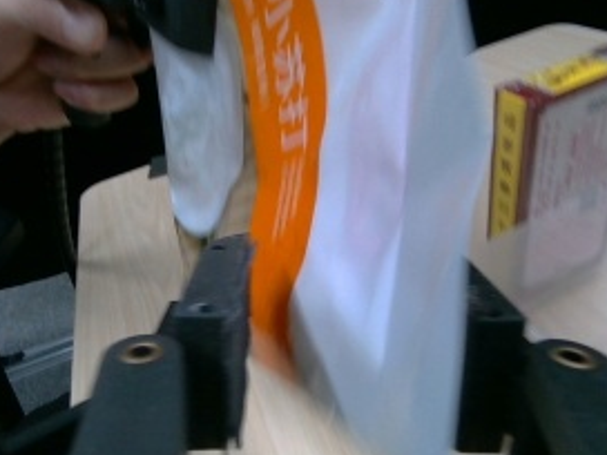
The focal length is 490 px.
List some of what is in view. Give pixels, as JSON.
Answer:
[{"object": "bag", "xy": [364, 192]}]

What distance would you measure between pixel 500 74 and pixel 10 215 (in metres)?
0.50

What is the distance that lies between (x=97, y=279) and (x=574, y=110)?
1.086 ft

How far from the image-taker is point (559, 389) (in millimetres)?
62

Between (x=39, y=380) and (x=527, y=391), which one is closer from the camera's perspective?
(x=527, y=391)

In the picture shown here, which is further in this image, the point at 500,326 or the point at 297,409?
the point at 297,409

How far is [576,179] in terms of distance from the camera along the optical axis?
23.4 cm

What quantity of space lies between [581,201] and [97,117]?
0.25m

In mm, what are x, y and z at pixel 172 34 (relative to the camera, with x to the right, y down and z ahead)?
(-43, -63, 157)

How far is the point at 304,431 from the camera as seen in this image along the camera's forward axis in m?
0.24

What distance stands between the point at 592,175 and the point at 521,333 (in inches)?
7.84

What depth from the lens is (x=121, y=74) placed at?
0.24 meters

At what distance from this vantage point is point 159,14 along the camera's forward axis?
159 mm

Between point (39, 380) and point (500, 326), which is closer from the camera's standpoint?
point (500, 326)

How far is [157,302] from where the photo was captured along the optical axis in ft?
1.11

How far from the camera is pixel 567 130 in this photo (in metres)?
0.21

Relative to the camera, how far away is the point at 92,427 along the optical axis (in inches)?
2.19

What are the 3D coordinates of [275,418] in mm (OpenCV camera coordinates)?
(-15, 99, 248)
